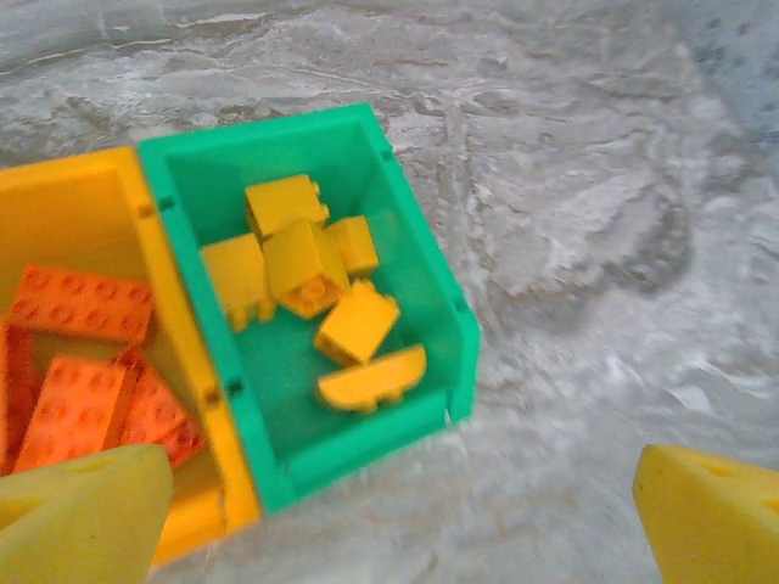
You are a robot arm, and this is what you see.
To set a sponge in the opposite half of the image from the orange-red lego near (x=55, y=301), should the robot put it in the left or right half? right
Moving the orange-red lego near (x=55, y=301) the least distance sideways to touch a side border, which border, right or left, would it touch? left
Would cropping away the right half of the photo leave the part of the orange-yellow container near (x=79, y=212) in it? yes
